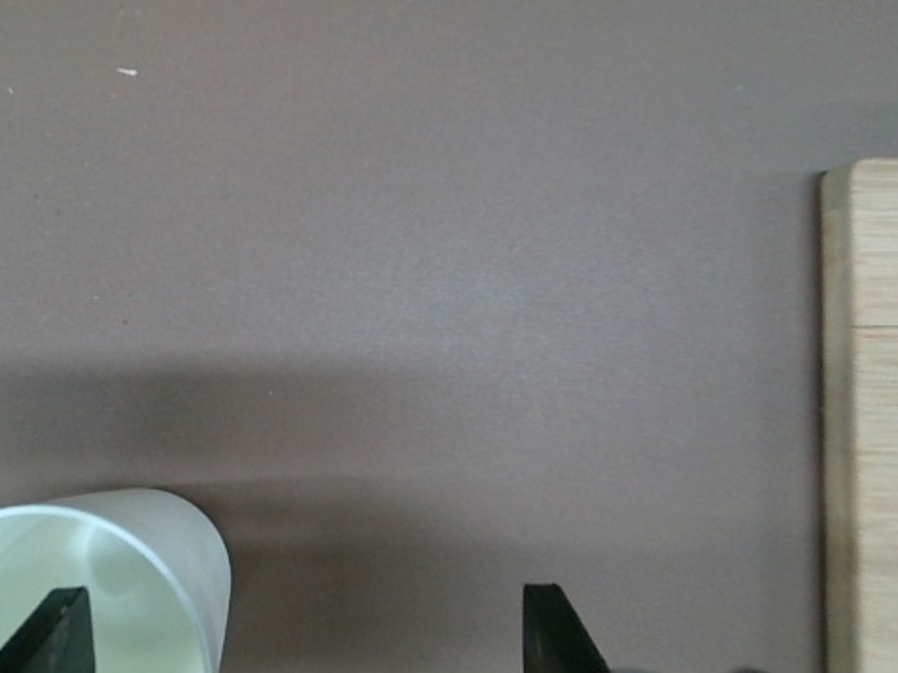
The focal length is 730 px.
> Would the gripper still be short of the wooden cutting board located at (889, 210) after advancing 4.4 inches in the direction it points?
No.
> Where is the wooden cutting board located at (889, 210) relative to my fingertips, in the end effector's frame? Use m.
Right by 0.176 metres, then up by 0.088 metres, then forward by 0.068 metres.
